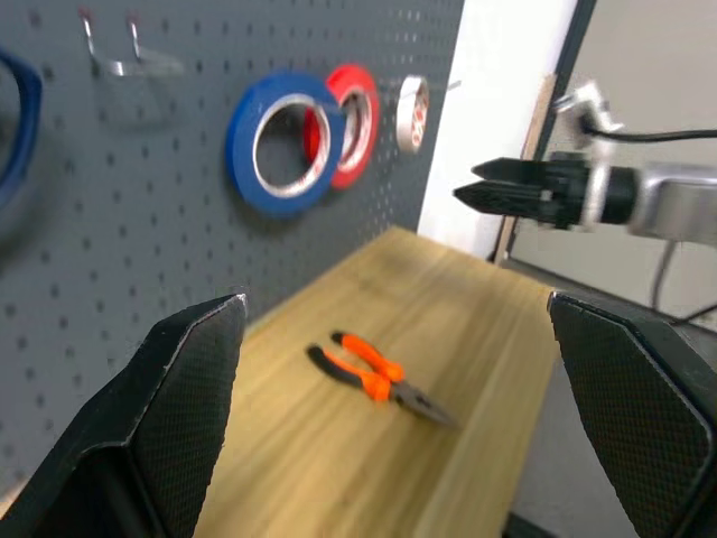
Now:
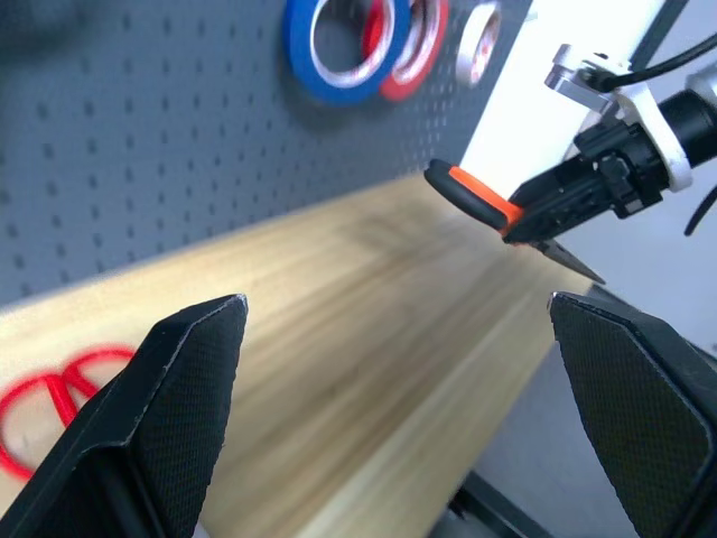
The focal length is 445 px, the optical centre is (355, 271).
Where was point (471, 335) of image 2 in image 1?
[467, 400]
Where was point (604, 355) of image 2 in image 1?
on the gripper
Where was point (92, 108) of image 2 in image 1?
[58, 290]
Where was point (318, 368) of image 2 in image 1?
[327, 478]
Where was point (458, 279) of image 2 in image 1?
[443, 341]
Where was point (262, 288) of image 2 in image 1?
[256, 405]
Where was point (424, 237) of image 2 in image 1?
[401, 304]
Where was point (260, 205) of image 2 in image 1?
hidden
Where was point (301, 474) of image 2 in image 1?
out of view
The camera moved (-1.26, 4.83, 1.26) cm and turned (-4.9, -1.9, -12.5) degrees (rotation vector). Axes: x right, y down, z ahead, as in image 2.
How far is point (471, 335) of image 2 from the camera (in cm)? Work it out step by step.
Same point in image 1: (467, 400)
Lens distortion: small
With the camera's turn undone = (467, 400) rotated by (4.9, 1.9, 12.5) degrees = (454, 383)
Disparity in y = 383 - 335 = 48 px
Pixels from centre = 383 - 271 = 112 px
Depth = (focal length × move down - pixels from centre × move ahead) / disparity = (445 × 4.83 - 112 × 1.26) / 48 = (2149.35 - 141.12) / 48 = 2008.23 / 48 = 41.8 cm
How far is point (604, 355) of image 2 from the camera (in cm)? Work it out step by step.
Same point in image 1: it moves with the camera, so can't triangulate
Depth ≈ 8.2 cm
